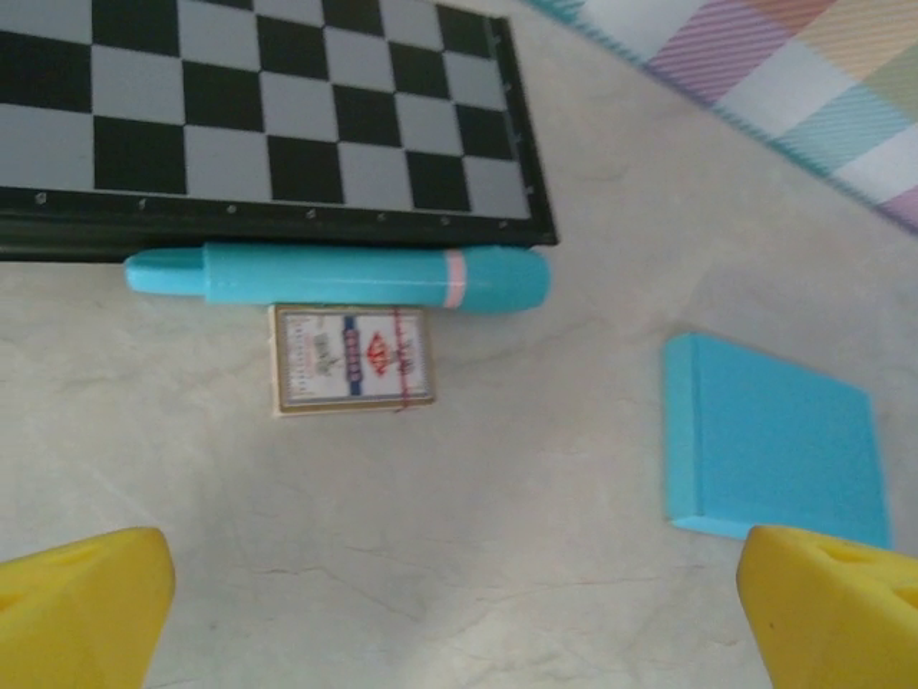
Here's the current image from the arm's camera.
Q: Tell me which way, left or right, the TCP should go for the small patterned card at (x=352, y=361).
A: left
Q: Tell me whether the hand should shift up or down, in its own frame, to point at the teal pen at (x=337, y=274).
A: down
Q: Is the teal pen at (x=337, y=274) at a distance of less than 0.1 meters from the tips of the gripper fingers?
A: No.
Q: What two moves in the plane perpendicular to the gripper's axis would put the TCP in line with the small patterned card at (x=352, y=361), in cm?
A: left 5.4 and down 7.0
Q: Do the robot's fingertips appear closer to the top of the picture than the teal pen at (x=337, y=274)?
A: No.
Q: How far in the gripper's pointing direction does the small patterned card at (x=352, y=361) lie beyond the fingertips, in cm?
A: 20.5
